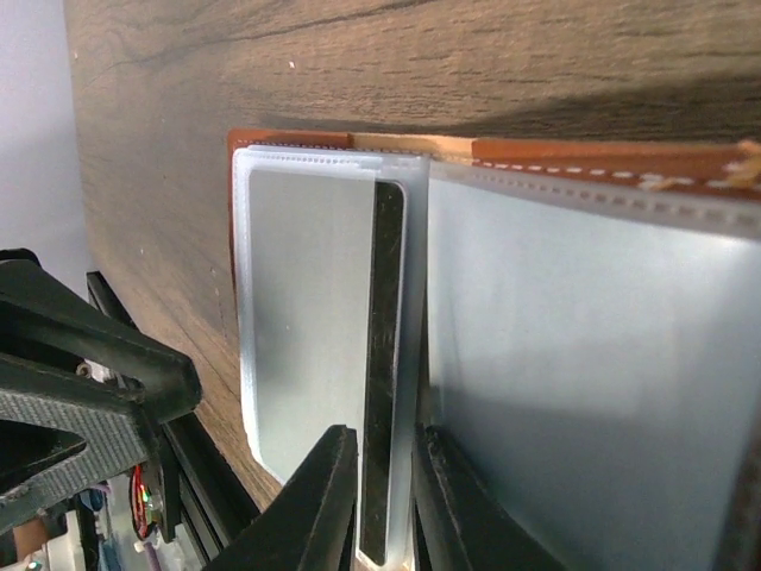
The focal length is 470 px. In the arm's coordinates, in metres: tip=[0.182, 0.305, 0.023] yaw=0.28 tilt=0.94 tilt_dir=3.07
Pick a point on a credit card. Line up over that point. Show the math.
Credit card: at (302, 321)
Spot straight below the gripper: (385, 453)
Gap right in the picture ≈ -0.025 m
Gap up in the picture ≈ 0.024 m
Picture right, in the arm's axes = (cos(yaw), sin(yaw)) = (cos(0.28), sin(0.28)) = (0.961, 0.276)
Picture up, in the arm's axes = (-sin(yaw), cos(yaw)) = (-0.276, 0.961)
Move = gap right × picture right + gap up × picture up = -0.025 × (0.961, 0.276) + 0.024 × (-0.276, 0.961) = (-0.031, 0.016) m
Goal = tip + move = (0.182, 0.305) + (-0.031, 0.016) = (0.151, 0.321) m
Length of the move = √((-0.031)² + 0.016²) = 0.035 m
Lined up before moving (within 0.02 m)? 0.035 ≥ 0.02, so no
